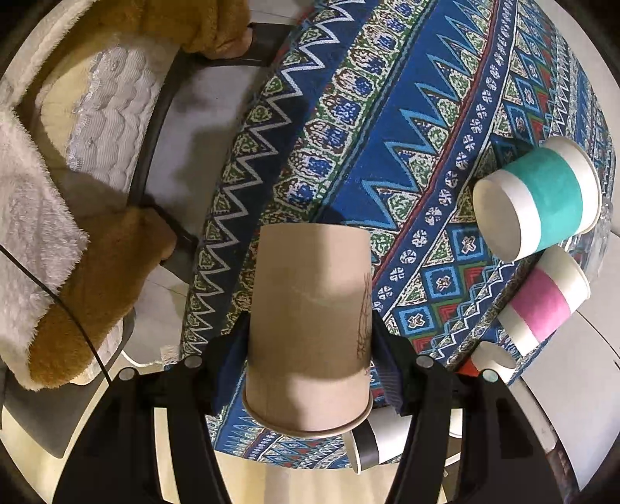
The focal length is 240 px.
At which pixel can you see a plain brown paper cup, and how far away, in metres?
(310, 330), 0.083 metres

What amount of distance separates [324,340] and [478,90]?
6.22 inches

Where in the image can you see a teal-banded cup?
(539,198)

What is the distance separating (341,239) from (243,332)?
57 mm

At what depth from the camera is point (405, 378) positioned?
0.07m

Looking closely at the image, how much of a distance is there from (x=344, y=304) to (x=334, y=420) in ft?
0.16

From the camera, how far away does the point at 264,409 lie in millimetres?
85

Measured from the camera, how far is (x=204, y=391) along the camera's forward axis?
0.06 meters

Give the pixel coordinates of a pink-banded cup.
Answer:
(543, 306)

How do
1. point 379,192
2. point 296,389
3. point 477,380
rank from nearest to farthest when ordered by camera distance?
point 477,380
point 296,389
point 379,192

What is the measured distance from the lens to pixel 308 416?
7.9 cm

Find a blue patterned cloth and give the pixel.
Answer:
(349, 116)

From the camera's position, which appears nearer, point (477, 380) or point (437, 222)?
point (477, 380)

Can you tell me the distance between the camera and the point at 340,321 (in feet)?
0.28

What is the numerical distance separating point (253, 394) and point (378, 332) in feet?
0.20

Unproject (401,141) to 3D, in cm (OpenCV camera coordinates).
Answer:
(4.7, -5.9, 10.4)

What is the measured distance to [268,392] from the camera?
8.5cm

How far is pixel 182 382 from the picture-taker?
60 millimetres

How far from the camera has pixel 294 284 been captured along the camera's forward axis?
0.09 metres

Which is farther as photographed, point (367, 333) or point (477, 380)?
point (367, 333)

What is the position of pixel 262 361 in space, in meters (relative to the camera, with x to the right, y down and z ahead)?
(-0.018, 0.042, 0.088)
